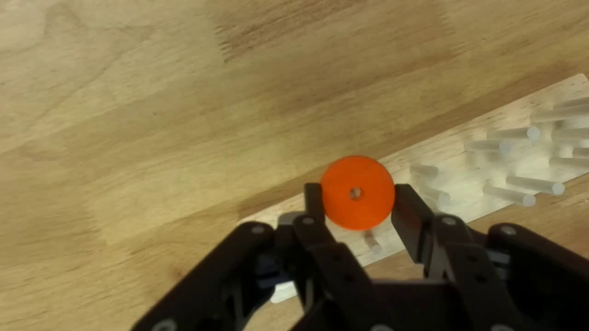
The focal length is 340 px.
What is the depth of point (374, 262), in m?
0.208
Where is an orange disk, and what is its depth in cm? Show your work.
Location: (356, 180)
Endpoints: (353, 155), (363, 230)
Span in the image = sqrt((363 - 353)^2 + (230 - 155)^2) = 76 px
Physical span ≈ 3.6 cm
Depth = focal length * physical span / span in the image = 340 * 3.6 / 76 = 16.1 cm
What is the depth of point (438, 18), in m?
0.200
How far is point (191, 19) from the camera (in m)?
0.202
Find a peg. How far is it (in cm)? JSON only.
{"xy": [522, 132], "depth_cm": 17.1}
